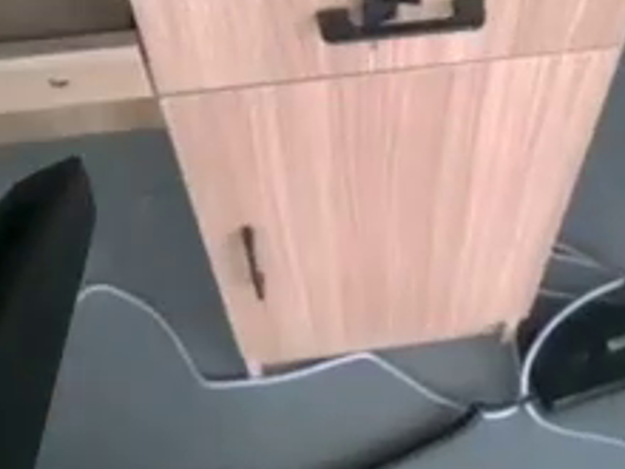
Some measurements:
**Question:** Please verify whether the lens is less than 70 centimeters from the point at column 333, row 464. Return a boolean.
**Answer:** False

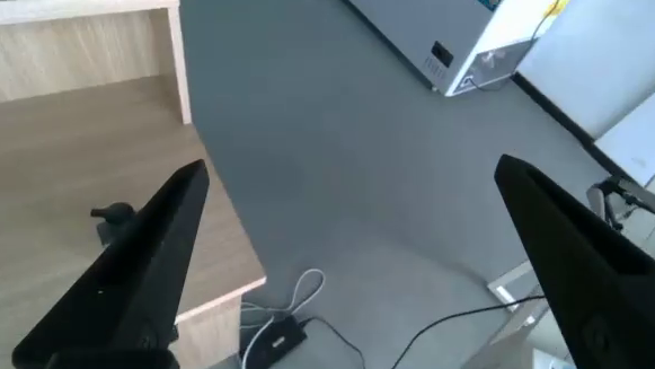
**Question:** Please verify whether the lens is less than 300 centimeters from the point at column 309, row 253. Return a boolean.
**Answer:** True

